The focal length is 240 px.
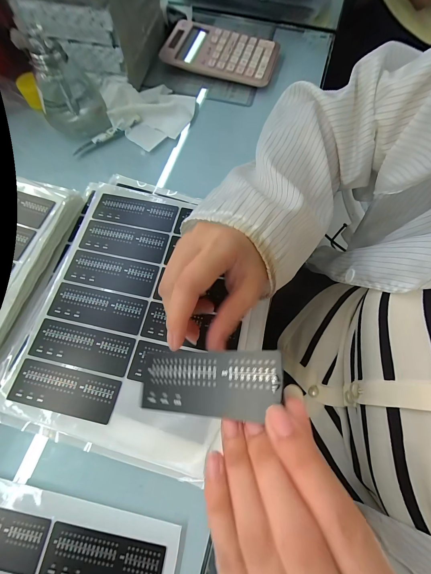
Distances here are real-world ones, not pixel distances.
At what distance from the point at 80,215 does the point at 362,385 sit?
1.175ft

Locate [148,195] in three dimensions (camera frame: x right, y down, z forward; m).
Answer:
(-0.080, -0.109, 0.287)

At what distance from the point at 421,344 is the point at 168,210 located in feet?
0.899

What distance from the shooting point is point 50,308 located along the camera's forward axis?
24.1 cm

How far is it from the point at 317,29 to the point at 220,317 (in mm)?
558

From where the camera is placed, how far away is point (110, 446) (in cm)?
20.2

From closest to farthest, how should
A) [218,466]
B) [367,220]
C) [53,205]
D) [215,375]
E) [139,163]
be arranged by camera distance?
[218,466]
[215,375]
[53,205]
[367,220]
[139,163]

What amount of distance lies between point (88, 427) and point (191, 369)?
130 millimetres

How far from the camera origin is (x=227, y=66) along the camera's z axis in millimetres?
368

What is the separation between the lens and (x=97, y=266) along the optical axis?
25.7 centimetres

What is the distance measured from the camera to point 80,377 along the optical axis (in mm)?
220

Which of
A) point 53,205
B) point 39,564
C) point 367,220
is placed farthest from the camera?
point 367,220

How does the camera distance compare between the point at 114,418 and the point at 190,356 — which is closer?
the point at 190,356

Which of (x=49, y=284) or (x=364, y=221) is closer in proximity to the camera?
(x=49, y=284)

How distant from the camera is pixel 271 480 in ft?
0.341

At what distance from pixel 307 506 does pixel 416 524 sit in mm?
160

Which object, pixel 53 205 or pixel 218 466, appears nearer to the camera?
pixel 218 466

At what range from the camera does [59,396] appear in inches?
8.40

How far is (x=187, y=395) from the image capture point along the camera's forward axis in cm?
14.7

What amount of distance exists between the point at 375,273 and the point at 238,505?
23.2 centimetres

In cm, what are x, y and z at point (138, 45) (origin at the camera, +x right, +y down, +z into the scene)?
(-11.3, -35.6, 35.6)

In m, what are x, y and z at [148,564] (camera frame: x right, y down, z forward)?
(-0.052, 0.216, 0.189)

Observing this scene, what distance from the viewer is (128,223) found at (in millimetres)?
273
